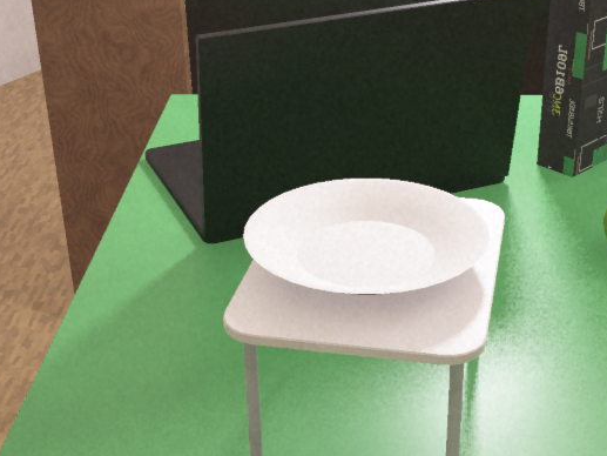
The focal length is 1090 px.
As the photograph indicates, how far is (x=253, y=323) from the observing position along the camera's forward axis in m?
0.72

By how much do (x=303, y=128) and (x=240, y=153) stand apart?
67mm

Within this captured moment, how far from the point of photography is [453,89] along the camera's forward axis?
1108 mm

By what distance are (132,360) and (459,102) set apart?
0.44 m

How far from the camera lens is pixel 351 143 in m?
1.09

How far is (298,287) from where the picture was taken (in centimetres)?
75.6

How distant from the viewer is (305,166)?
108.8cm

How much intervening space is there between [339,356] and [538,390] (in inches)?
6.55

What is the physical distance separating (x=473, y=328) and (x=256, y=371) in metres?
0.15

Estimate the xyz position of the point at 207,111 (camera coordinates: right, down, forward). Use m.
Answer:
(-0.089, -0.108, 1.010)

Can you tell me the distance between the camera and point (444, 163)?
1.16 m

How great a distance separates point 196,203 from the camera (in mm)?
1152

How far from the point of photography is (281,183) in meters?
1.09

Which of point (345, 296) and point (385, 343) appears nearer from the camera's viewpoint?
point (385, 343)

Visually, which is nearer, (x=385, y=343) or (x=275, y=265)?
(x=385, y=343)

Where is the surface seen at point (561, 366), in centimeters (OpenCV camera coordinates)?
(21.4, 11.4, 89.5)

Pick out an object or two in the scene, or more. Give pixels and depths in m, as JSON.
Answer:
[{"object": "plate", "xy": [366, 236], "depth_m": 0.810}, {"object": "laptop", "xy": [351, 105], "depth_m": 1.069}]
